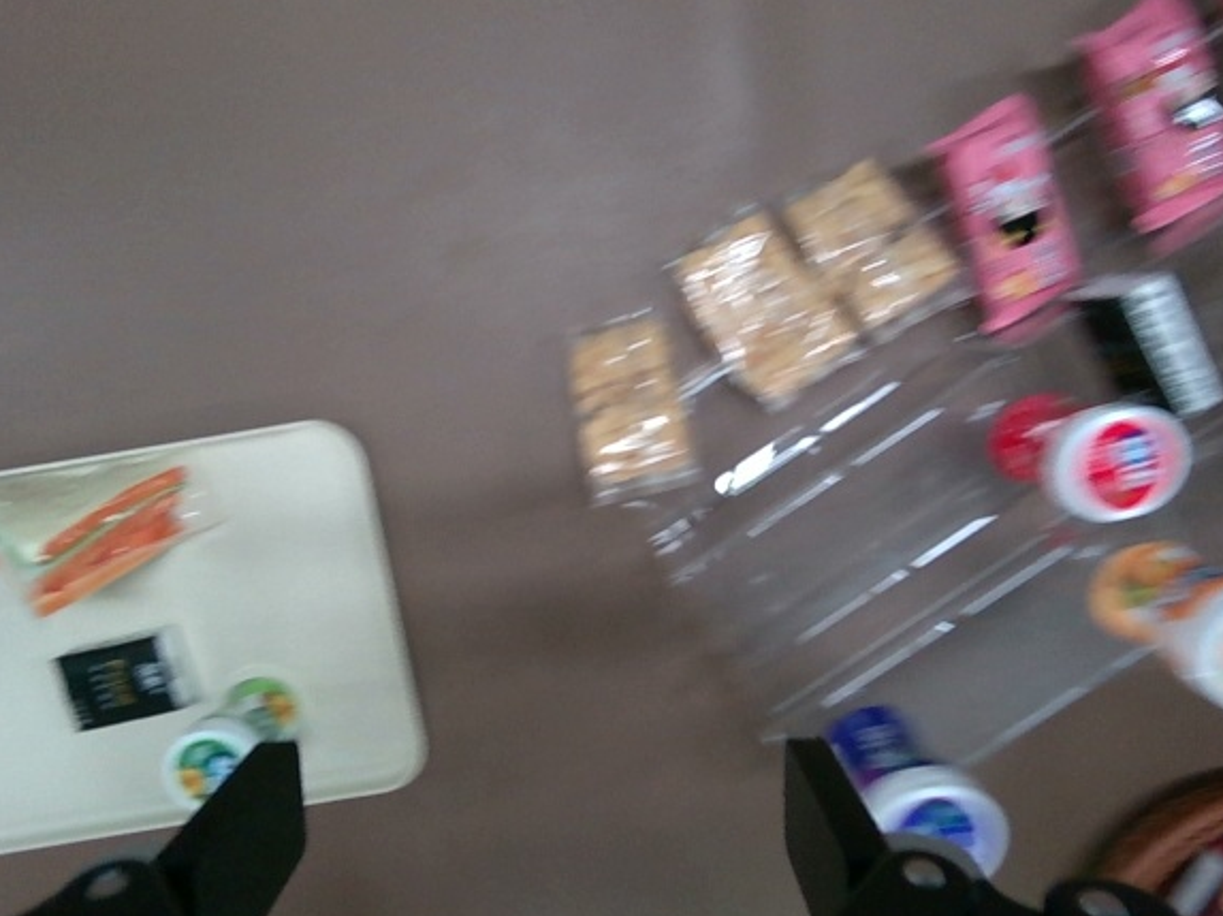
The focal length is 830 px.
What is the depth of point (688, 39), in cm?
51.4
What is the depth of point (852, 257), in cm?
50.0
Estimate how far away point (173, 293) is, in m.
0.531
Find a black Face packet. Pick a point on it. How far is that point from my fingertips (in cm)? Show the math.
Where the fingertips would meet: pixel (551, 747), depth: about 15.5 cm
Black Face packet: pixel (126, 677), depth: about 54.4 cm
Ahead = object depth - fingertip depth = 54.4 - 15.5 = 38.9 cm
Right of the fingertips: about -30.8 cm
Down from the fingertips: about 8.9 cm
Total distance = sqrt(ahead^2 + right^2 + down^2) = sqrt(38.9^2 + (-30.8)^2 + 8.9^2) = 50.4 cm
